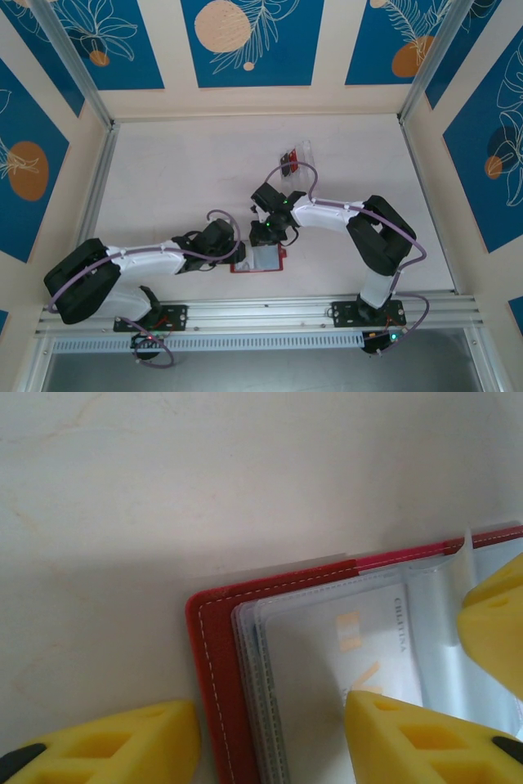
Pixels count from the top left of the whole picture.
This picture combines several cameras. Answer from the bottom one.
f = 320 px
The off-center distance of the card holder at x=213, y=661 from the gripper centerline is fourteen millimetres to the left.
